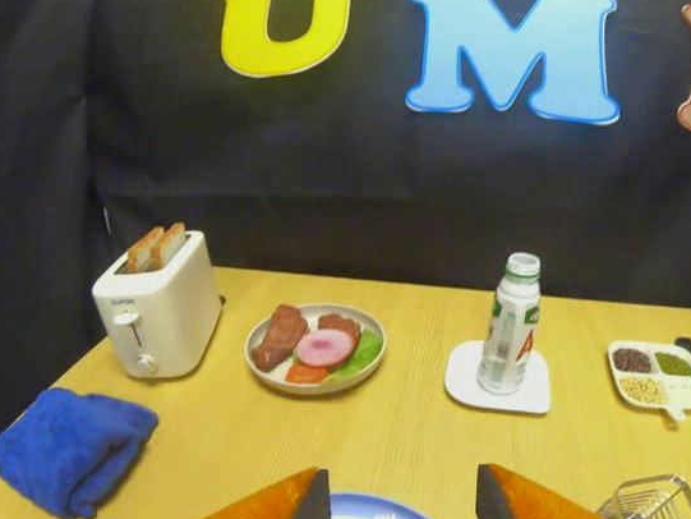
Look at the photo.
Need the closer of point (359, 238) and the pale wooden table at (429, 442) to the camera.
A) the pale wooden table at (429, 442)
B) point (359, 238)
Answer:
A
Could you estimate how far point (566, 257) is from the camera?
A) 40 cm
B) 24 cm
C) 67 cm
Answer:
C
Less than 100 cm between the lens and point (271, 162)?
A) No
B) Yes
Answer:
B
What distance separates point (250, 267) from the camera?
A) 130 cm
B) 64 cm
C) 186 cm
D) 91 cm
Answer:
D
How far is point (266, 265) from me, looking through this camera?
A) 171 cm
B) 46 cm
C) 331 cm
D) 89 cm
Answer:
D
